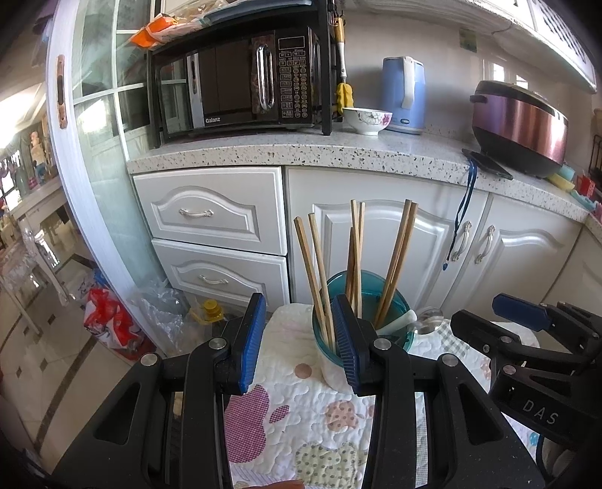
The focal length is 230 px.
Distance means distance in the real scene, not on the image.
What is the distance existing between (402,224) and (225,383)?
245 millimetres

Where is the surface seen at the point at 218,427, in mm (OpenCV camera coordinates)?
(-22, 50, 46)

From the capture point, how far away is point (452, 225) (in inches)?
16.66

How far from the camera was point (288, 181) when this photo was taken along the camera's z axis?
46.7 centimetres

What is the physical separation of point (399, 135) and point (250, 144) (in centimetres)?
39.9

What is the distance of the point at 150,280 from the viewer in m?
0.709

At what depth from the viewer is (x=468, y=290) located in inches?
20.11

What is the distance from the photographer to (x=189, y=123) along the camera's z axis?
1.755 ft

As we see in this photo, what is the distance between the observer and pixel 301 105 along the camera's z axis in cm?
44.4

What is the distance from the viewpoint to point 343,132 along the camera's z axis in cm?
51.6

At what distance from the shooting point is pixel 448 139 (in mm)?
608

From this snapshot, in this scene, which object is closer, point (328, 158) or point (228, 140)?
point (328, 158)

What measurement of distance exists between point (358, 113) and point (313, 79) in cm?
12.6

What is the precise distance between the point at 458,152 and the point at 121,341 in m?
1.269

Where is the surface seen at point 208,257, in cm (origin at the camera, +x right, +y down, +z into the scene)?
(-25.2, 3.2, 62.0)

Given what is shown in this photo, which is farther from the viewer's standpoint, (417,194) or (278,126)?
(278,126)

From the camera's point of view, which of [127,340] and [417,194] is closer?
[417,194]

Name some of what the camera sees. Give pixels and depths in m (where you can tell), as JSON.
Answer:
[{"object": "blue kettle", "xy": [405, 94], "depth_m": 0.479}, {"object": "microwave", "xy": [240, 79], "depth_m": 0.431}, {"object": "rice cooker", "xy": [519, 124]}, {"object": "bowl", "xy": [367, 119], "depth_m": 0.454}]
